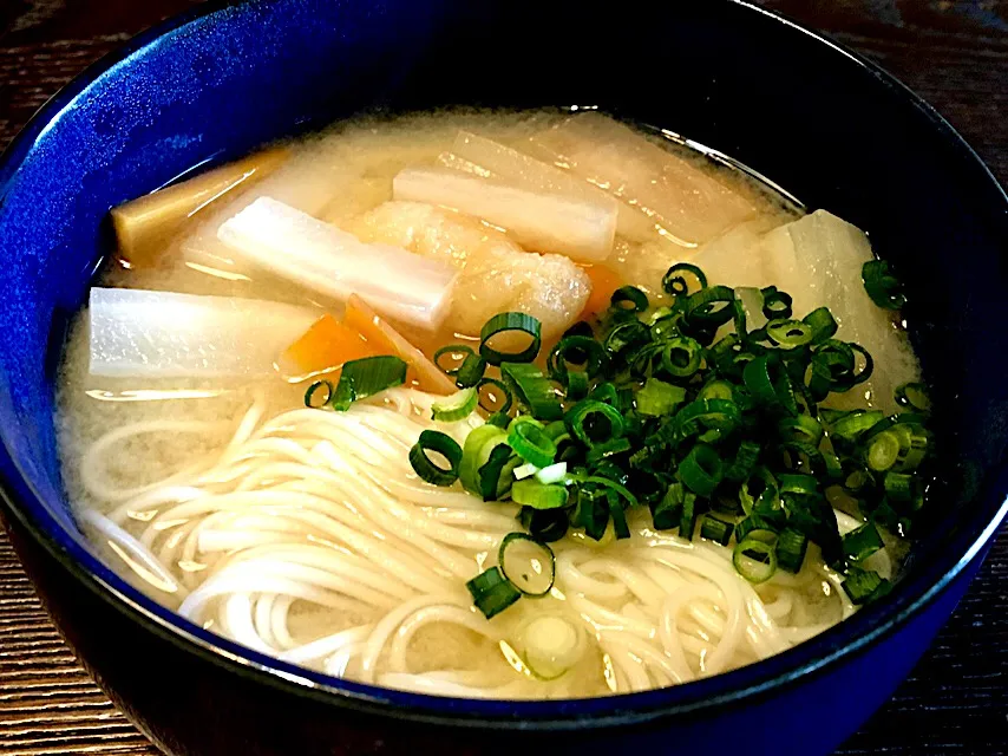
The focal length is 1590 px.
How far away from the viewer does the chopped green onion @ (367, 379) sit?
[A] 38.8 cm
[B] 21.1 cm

B

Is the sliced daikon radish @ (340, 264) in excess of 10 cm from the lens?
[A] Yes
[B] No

A

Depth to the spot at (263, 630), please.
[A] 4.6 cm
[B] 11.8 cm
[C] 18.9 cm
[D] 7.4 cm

C

